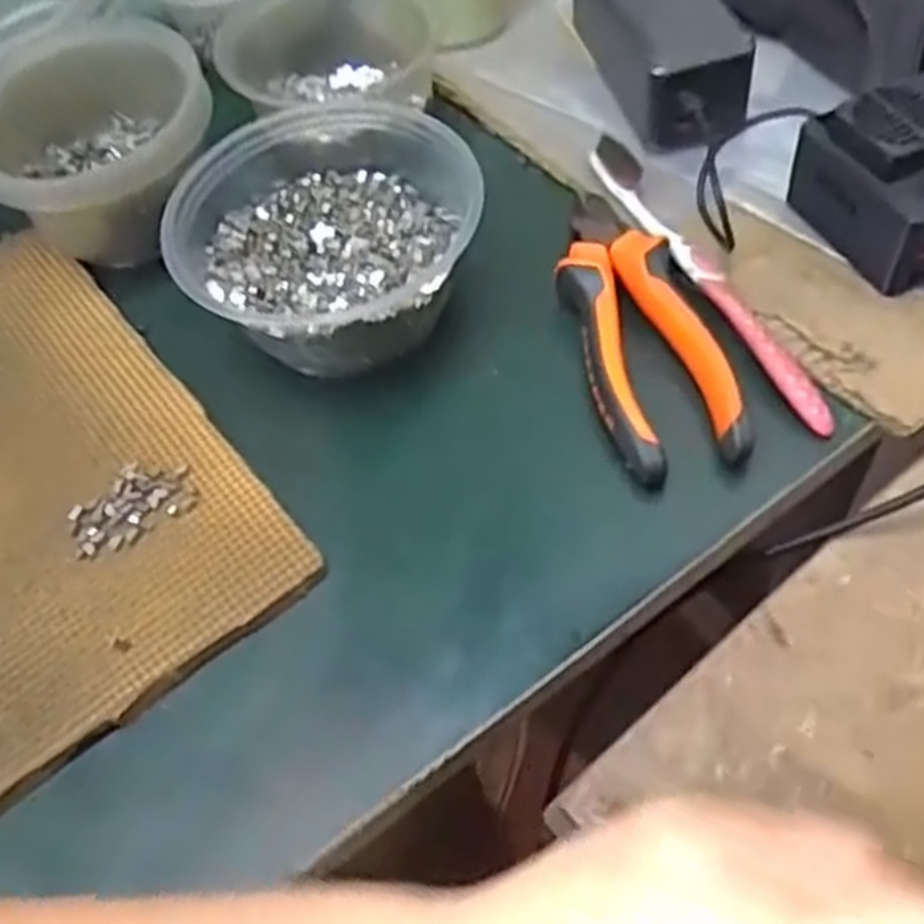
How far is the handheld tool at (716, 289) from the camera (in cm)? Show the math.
Edges: (596, 144), (829, 437)
Actual size across the line of sight: about 16.7 cm
Size in the image = sqrt((829 - 596)^2 + (437 - 144)^2) = 374 px
Focal length: about 980 px
Depth = focal length * actual size / size in the image = 980 * 16.7 / 374 = 43.8 cm
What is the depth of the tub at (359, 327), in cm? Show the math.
Edges: (159, 225), (479, 225)
Actual size across the line of sight: about 14.9 cm
Size in the image = 479 - 159 = 320 px
Depth = focal length * actual size / size in the image = 980 * 14.9 / 320 = 45.6 cm
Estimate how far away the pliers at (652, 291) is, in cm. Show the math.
Edges: (591, 195), (726, 464)
Actual size across the line of sight: about 13.2 cm
Size in the image = sqrt((726 - 591)^2 + (464 - 195)^2) = 301 px
Depth = focal length * actual size / size in the image = 980 * 13.2 / 301 = 43.0 cm
